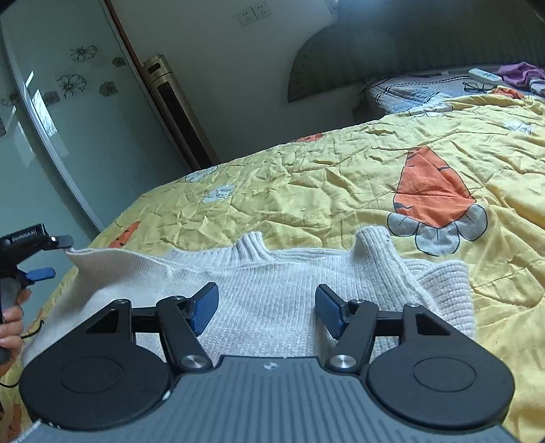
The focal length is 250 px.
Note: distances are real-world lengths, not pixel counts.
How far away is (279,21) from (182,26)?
53.7 centimetres

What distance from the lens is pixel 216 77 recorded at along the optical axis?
1.161m

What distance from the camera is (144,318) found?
8.4cm

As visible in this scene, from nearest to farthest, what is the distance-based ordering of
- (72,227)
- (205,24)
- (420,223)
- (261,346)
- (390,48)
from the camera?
(261,346), (420,223), (72,227), (390,48), (205,24)

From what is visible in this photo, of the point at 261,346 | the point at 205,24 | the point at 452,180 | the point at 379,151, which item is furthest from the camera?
the point at 205,24

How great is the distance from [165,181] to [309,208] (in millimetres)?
1224

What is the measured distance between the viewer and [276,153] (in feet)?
1.754

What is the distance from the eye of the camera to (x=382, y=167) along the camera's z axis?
12.30 inches

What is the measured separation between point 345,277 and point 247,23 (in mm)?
1344

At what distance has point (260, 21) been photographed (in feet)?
3.130

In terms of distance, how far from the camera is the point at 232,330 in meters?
0.156

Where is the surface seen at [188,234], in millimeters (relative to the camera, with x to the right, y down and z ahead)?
(-123, 10, 378)

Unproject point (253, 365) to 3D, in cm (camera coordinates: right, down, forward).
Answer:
(-0.4, 3.4, 5.7)

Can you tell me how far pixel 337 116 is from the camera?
1.176 meters

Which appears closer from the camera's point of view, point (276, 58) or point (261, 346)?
point (261, 346)

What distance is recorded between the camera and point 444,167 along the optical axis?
0.253m

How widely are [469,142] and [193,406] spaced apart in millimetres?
423

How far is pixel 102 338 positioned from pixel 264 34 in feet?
4.482

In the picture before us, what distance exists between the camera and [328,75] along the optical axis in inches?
41.59

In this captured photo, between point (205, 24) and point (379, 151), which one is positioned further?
point (205, 24)

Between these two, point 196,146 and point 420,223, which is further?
point 196,146

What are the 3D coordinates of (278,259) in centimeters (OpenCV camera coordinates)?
(0.9, 2.9, 23.4)
